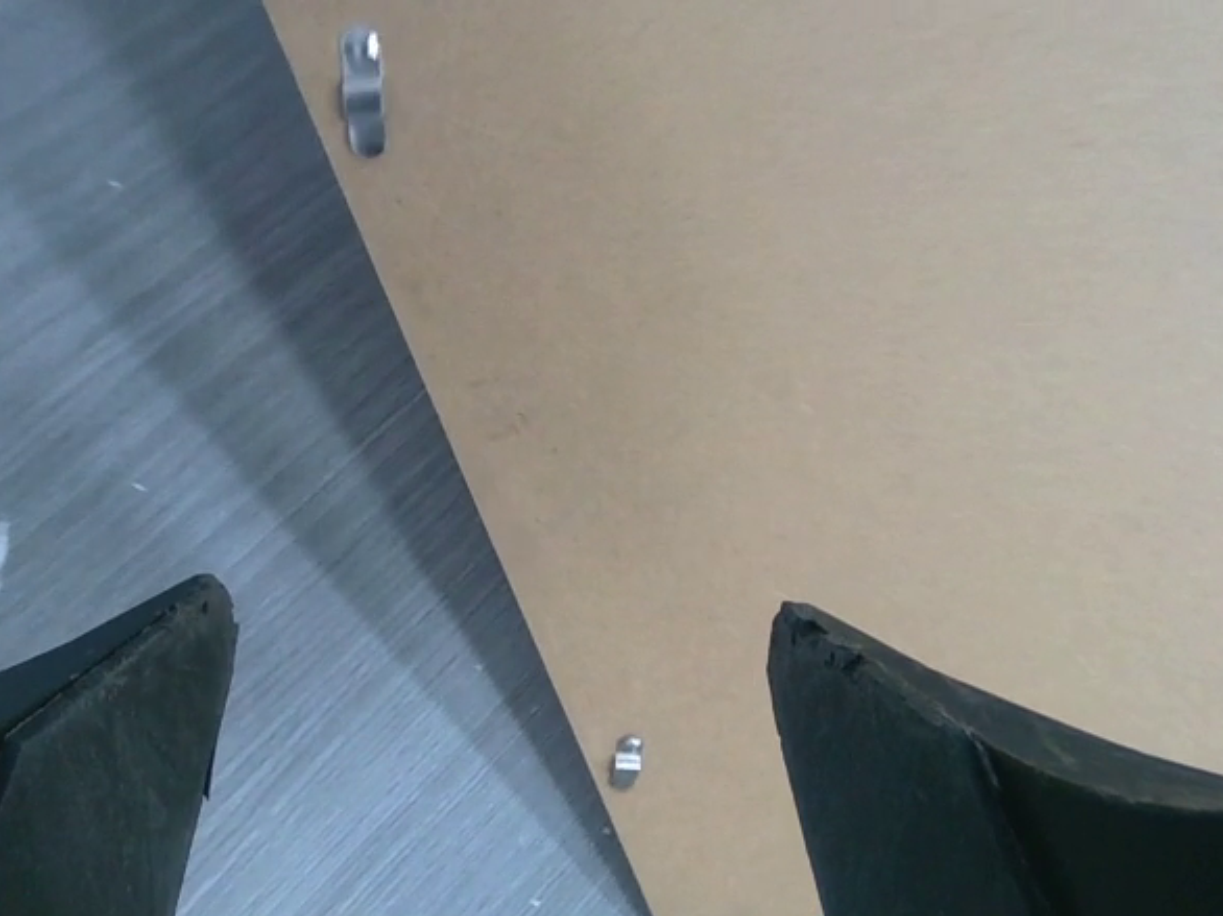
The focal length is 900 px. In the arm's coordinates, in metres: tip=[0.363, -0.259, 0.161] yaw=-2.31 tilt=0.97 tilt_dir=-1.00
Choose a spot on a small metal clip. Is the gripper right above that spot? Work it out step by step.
Small metal clip: pixel (360, 51)
Going straight down, the gripper lands at: (345, 580)
Offset right in the image: about -0.022 m
Offset up in the image: about 0.099 m
Image right, in the arm's axes = (cos(yaw), sin(yaw)) = (cos(-2.31), sin(-2.31)) = (-0.674, -0.739)
Image up, in the arm's axes = (-sin(yaw), cos(yaw)) = (0.739, -0.674)
Move = offset right * image right + offset up * image up = -0.022 * (-0.674, -0.739) + 0.099 * (0.739, -0.674) = (0.088, -0.050) m
New position = tip + move = (0.363, -0.259) + (0.088, -0.050) = (0.451, -0.309) m
Length of the move = sqrt(0.088^2 + (-0.050)^2) = 0.101 m
Lined up (within 0.02 m)? 0.101 >= 0.02, so no
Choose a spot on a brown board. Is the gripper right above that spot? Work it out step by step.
Brown board: pixel (902, 291)
Going straight down, the gripper lands at: (345, 580)
Offset right in the image: about 0.083 m
Offset up in the image: about 0.062 m
Image right, in the arm's axes = (cos(yaw), sin(yaw)) = (cos(-2.31), sin(-2.31)) = (-0.674, -0.739)
Image up, in the arm's axes = (-sin(yaw), cos(yaw)) = (0.739, -0.674)
Move = offset right * image right + offset up * image up = 0.083 * (-0.674, -0.739) + 0.062 * (0.739, -0.674) = (-0.010, -0.103) m
New position = tip + move = (0.363, -0.259) + (-0.010, -0.103) = (0.353, -0.362) m
Length of the move = sqrt((-0.010)^2 + (-0.103)^2) = 0.103 m
Lined up (within 0.02 m)? 0.103 >= 0.02, so no
